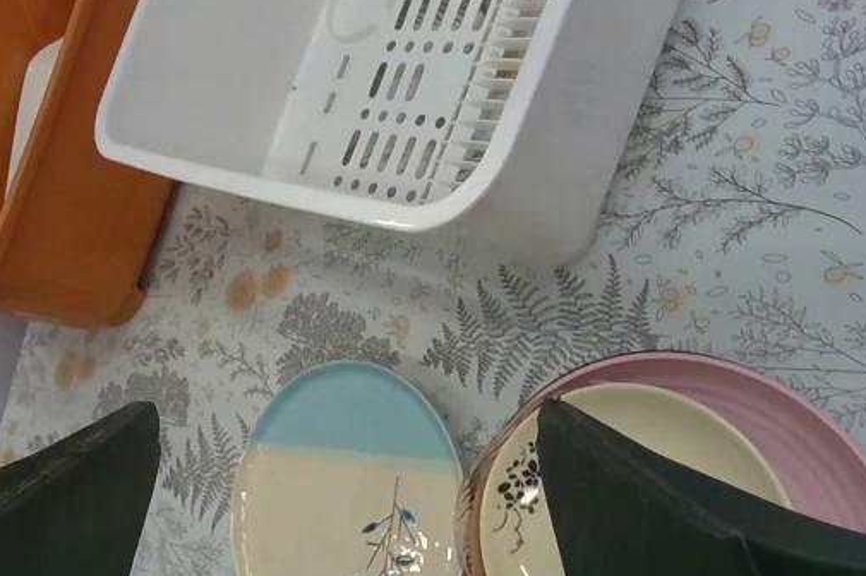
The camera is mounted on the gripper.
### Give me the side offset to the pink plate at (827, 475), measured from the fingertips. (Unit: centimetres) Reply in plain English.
The horizontal offset in the image from the tool tip to the pink plate at (827, 475) is 21.4 centimeters to the right.

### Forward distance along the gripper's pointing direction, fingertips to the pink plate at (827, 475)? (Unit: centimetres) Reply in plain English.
Along the gripper's pointing direction, the pink plate at (827, 475) lies ahead of the fingertips by 6.1 centimeters.

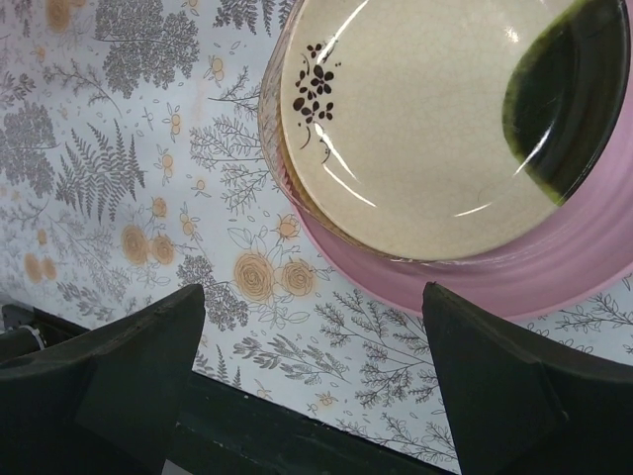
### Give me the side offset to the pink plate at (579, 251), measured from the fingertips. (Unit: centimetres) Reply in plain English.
The horizontal offset in the image from the tool tip to the pink plate at (579, 251) is 13.4 centimeters to the right.

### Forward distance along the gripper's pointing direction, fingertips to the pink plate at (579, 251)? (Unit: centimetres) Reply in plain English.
Along the gripper's pointing direction, the pink plate at (579, 251) lies ahead of the fingertips by 4.1 centimeters.

